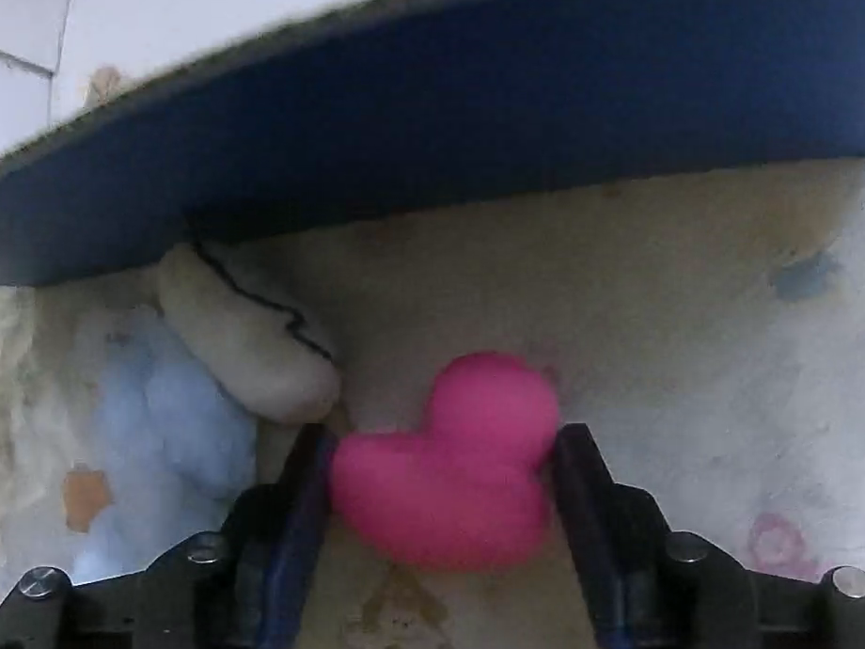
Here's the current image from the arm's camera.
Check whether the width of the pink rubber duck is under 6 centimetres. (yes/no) Yes
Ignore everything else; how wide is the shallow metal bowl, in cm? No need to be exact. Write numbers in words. Not in frame
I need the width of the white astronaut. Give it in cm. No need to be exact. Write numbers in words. Can't see any white astronaut
